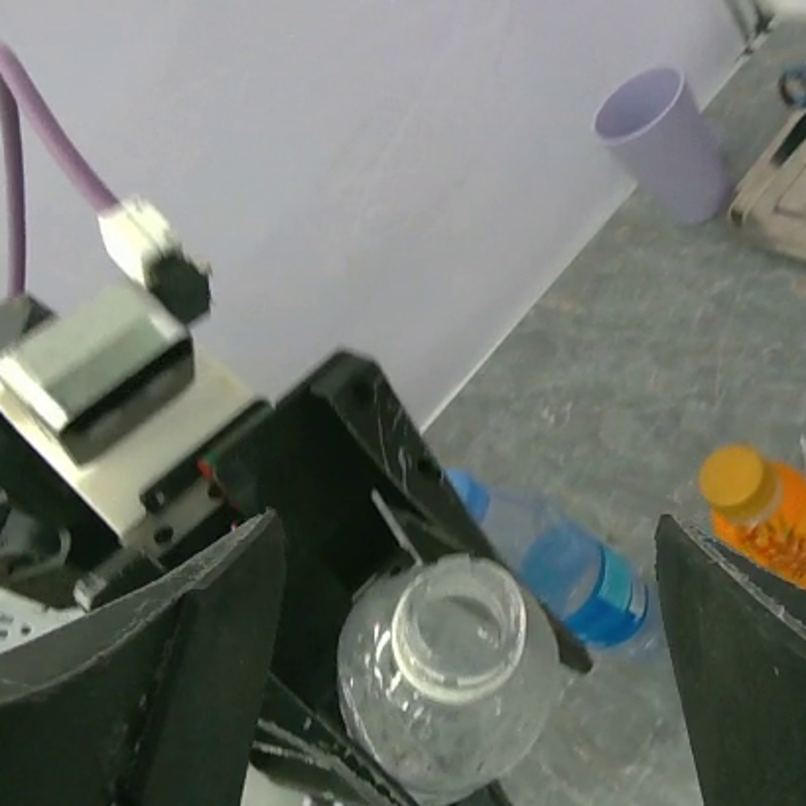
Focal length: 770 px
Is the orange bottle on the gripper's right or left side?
right
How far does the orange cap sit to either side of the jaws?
right by 14.5 cm
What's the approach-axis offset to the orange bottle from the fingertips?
approximately 15.8 cm
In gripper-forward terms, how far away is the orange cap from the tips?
approximately 17.3 cm
